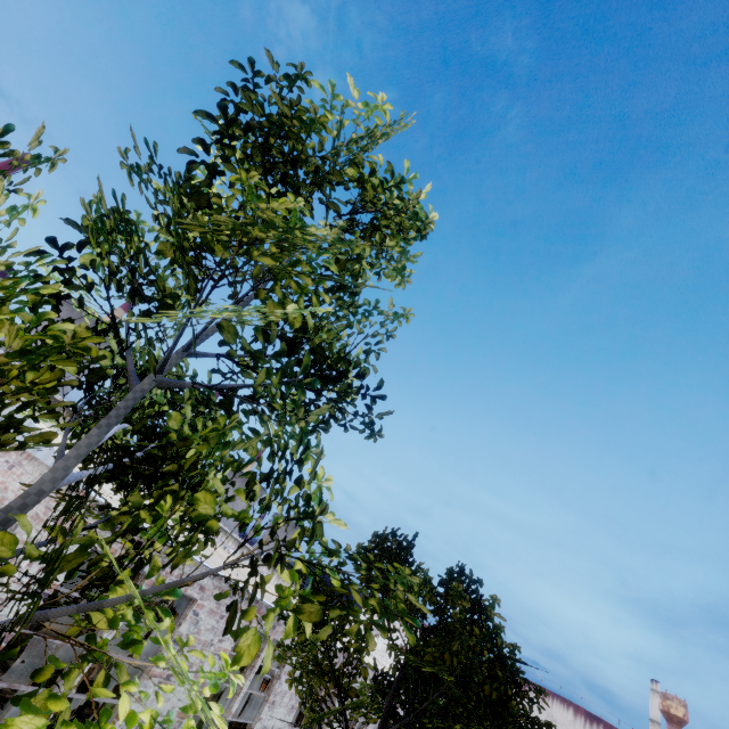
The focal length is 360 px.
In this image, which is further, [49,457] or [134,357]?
[49,457]

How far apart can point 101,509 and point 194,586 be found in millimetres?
7059

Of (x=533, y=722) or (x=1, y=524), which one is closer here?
(x=1, y=524)

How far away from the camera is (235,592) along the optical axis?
2.26 metres

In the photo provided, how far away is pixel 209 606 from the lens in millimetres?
10141

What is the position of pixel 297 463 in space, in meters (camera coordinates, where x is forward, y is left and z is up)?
(2.37, 0.43, -0.64)

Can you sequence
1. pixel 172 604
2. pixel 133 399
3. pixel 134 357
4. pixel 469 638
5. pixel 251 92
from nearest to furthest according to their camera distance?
pixel 133 399 < pixel 251 92 < pixel 134 357 < pixel 469 638 < pixel 172 604

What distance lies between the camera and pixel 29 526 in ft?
9.99

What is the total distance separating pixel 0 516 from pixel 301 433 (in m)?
2.79

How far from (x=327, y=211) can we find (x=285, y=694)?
17.2m

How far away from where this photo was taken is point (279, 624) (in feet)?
42.4

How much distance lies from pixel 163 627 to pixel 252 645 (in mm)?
986

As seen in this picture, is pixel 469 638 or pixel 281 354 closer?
pixel 281 354

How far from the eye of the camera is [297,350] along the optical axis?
175 inches

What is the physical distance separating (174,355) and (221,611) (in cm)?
974

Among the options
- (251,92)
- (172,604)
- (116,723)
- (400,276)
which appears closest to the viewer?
(251,92)

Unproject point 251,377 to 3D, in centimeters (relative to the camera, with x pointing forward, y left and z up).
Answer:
(401, 125, -14)

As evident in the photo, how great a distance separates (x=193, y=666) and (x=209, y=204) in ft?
39.0

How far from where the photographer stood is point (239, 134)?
4711 millimetres

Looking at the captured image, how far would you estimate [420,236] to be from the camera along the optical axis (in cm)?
704

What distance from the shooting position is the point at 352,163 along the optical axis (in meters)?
4.71

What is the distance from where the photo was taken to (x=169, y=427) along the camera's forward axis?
484 centimetres

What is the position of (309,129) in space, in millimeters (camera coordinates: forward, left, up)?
(3980, 603, 2569)
